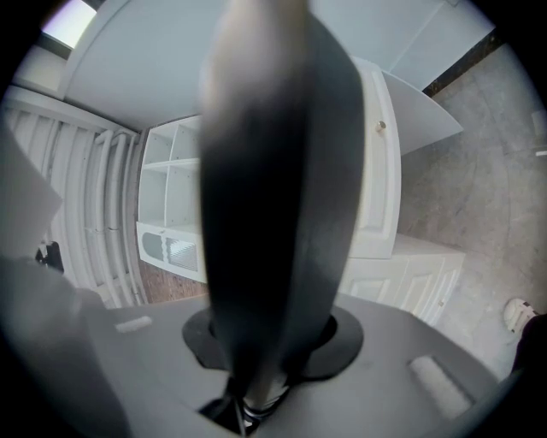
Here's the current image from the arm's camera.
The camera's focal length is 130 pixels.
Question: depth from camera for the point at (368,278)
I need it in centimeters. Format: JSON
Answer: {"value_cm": 25.1}

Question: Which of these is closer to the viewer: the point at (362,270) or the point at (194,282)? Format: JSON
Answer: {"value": "point at (362,270)"}

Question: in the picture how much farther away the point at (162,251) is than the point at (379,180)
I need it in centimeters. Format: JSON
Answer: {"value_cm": 43.9}

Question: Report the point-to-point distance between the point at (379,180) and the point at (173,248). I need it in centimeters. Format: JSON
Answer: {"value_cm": 98.0}

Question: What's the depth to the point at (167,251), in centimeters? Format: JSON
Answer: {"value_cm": 67.0}

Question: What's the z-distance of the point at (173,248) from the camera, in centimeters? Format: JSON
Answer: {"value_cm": 66.4}

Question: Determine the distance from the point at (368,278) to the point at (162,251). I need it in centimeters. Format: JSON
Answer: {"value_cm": 103.3}

